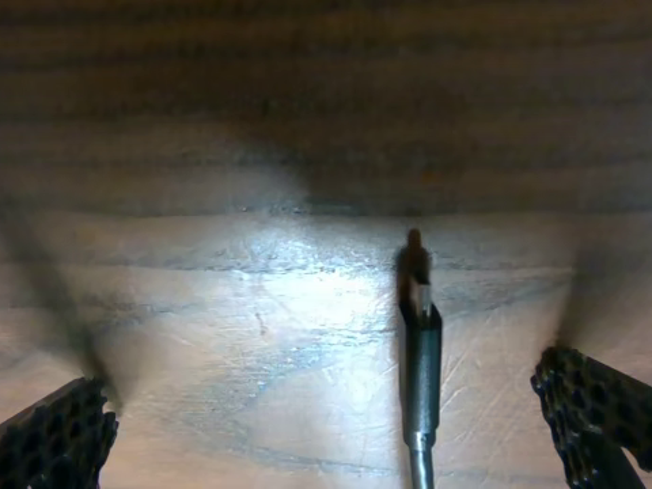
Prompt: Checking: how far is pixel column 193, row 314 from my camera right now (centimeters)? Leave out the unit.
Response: 8.7

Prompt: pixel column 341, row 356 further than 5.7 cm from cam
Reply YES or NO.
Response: YES

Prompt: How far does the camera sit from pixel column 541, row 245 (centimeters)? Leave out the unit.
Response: 7.9

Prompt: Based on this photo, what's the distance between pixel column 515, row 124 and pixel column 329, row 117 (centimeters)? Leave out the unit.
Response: 2.8

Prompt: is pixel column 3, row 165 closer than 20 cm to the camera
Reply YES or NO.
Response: YES

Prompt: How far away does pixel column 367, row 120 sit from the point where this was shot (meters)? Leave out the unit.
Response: 0.066

